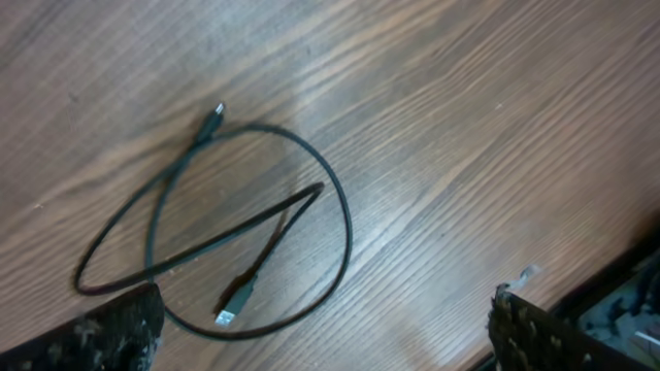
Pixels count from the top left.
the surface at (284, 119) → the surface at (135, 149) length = 10.2 centimeters
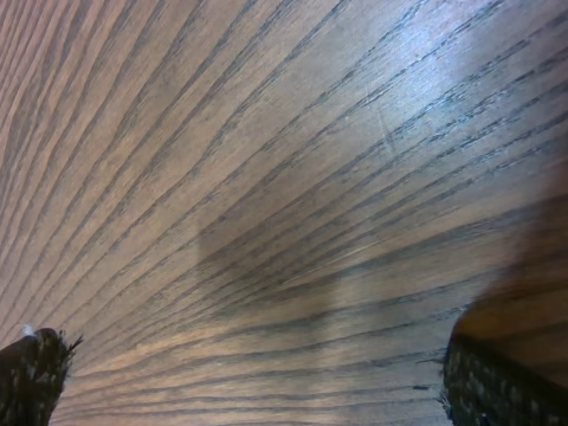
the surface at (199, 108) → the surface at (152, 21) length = 3.0 centimeters
